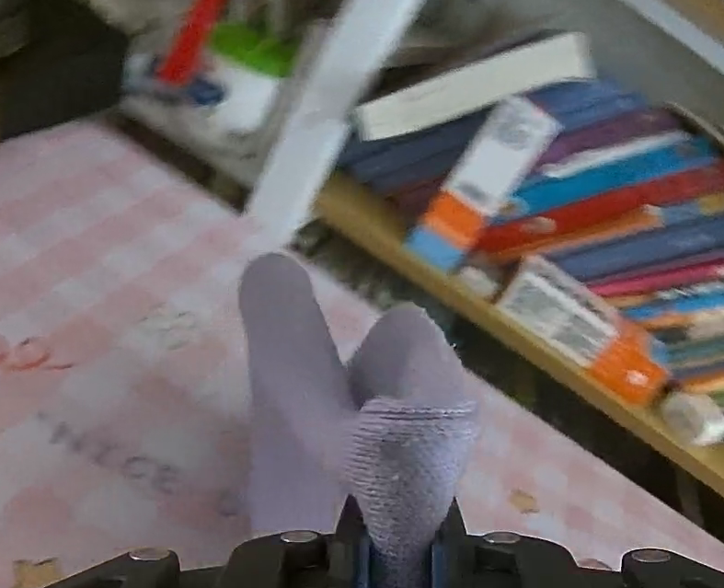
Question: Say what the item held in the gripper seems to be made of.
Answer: It seems to be made of soft knitted fabric.

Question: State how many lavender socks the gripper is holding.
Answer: The gripper is holding one lavender sock.

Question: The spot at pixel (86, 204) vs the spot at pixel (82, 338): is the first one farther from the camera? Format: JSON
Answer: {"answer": true}

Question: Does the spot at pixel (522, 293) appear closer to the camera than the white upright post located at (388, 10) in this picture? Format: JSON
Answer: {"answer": false}

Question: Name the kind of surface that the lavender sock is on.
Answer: A pink and white checked cloth, like a bedsheet.

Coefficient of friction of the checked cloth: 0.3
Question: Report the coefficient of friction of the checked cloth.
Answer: The coefficient of friction of the checked cloth is 0.3.

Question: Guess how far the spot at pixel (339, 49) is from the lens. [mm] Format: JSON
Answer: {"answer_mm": 466}

